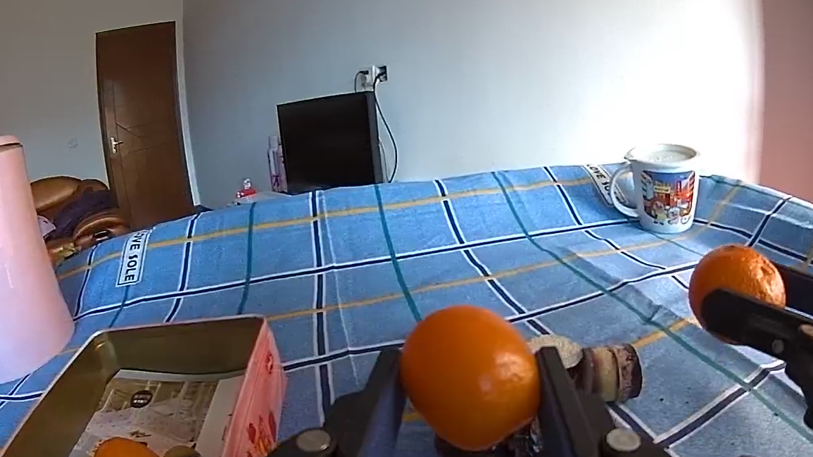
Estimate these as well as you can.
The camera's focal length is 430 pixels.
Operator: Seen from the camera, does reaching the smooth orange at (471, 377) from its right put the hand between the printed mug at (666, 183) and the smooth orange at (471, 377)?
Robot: yes
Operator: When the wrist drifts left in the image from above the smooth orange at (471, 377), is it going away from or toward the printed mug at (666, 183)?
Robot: away from
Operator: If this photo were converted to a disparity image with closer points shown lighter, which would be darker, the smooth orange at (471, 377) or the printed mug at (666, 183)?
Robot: the printed mug
